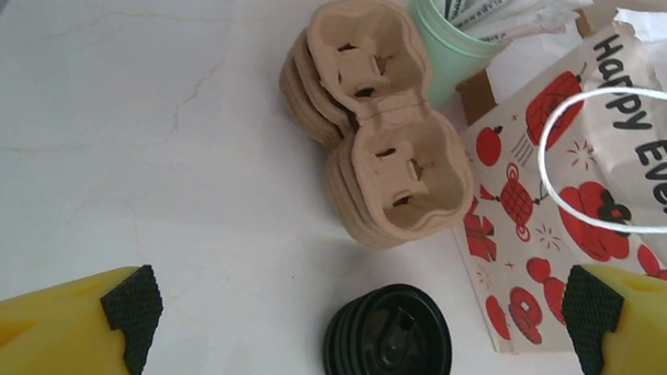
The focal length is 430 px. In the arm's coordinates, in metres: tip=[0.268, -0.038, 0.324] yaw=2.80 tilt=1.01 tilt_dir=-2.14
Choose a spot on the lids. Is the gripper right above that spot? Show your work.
Lids: pixel (386, 341)
Where the gripper would land: (231, 351)
Error right in the picture ~ 0.118 m
Error up in the picture ~ 0.007 m
Picture right, in the arm's axes = (cos(yaw), sin(yaw)) = (cos(2.80), sin(2.80)) = (-0.942, 0.335)
Picture up, in the arm's axes = (-sin(yaw), cos(yaw)) = (-0.335, -0.942)
Move = error right * picture right + error up * picture up = 0.118 * (-0.942, 0.335) + 0.007 * (-0.335, -0.942) = (-0.114, 0.033) m
New position = tip + move = (0.268, -0.038) + (-0.114, 0.033) = (0.154, -0.005) m
Distance to move = sqrt((-0.114)**2 + 0.033**2) = 0.119 m
Lined up (within 0.02 m)? 0.119 >= 0.02, so no
